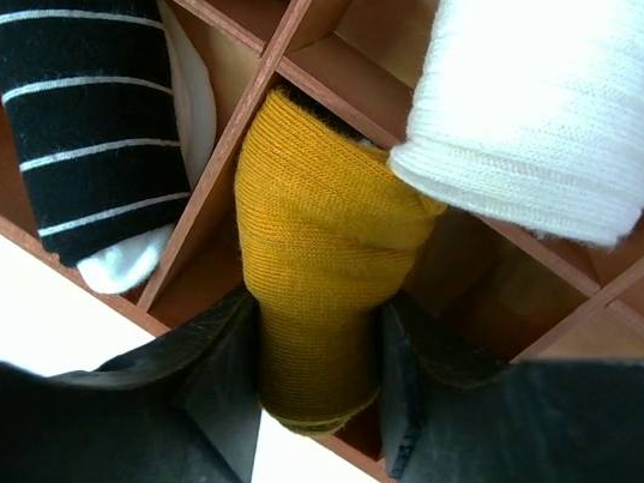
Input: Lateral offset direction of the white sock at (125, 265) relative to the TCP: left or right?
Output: I'm going with left.
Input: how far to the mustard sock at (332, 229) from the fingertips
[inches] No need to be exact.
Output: 2 inches.
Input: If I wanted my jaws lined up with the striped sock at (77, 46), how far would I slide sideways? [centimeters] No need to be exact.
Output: 6 centimeters to the left, approximately.
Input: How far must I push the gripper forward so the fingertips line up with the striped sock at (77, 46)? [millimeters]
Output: About 25 millimeters, forward only.
